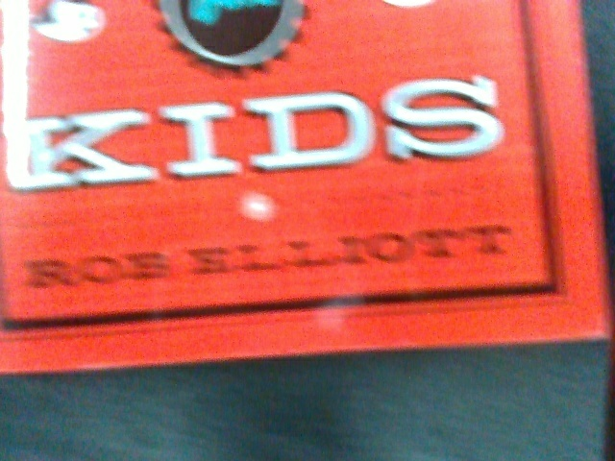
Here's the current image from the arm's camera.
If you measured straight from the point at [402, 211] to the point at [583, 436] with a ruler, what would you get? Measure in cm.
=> 5.5 cm.
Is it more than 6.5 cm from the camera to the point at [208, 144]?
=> Yes.
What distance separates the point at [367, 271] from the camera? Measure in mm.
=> 96 mm.
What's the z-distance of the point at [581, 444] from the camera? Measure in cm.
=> 10.7 cm.
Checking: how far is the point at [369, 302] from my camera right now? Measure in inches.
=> 3.8 in.
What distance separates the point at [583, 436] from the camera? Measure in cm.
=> 10.7 cm.
